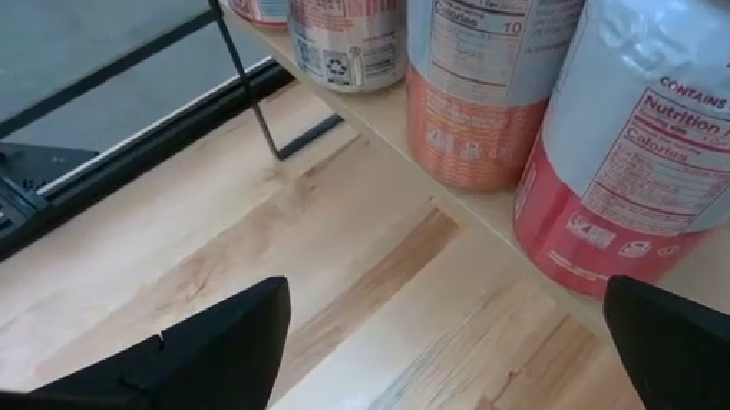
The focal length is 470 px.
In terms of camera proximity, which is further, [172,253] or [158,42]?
[158,42]

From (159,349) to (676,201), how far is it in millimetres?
138

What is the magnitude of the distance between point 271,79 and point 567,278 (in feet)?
1.079

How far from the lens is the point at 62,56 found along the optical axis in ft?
5.274

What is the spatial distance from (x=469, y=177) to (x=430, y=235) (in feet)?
0.536

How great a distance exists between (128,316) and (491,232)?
0.262 m

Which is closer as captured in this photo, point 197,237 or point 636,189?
point 636,189

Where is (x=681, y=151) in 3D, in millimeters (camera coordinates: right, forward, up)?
(84, 116, 14)

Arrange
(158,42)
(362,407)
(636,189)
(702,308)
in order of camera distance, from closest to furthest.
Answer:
(702,308) → (636,189) → (362,407) → (158,42)

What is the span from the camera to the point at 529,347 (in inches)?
11.71

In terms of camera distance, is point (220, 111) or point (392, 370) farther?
point (220, 111)

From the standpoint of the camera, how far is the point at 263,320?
0.091 m

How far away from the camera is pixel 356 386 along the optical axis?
0.294m

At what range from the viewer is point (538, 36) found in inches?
5.16

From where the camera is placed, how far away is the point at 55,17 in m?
1.719

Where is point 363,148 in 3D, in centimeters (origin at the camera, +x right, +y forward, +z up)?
(0.0, 39.4, 4.7)

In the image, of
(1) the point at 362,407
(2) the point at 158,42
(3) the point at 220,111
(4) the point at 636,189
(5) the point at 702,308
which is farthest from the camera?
(2) the point at 158,42

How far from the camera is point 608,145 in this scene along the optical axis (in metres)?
0.131

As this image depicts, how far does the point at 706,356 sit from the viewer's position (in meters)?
0.070

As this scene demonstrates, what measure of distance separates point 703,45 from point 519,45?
1.89 inches

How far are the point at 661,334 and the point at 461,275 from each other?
0.249 m

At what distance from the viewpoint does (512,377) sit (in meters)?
0.289

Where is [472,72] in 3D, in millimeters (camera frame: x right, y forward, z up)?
(35, 147, 42)
